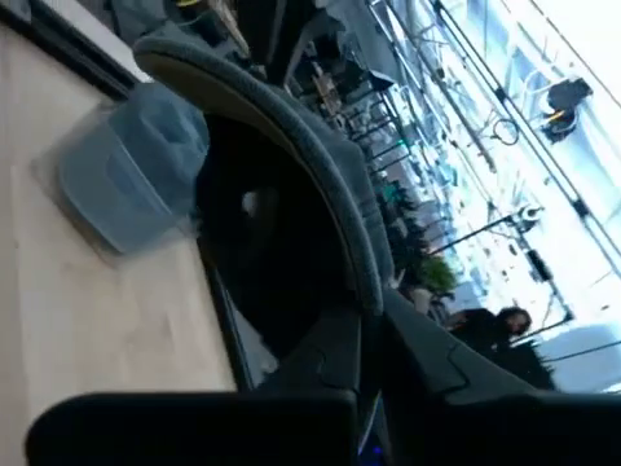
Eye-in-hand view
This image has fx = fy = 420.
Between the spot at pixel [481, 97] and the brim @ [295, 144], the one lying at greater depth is the spot at pixel [481, 97].
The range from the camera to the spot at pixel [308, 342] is 0.07 m.
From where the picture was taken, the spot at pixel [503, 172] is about 5.19 m away.
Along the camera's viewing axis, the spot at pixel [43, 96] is 0.53 m out.
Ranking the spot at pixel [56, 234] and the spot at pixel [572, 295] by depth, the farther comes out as the spot at pixel [572, 295].
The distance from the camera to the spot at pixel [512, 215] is 5.08 m.
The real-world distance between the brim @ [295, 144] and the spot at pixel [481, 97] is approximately 5.96 m.
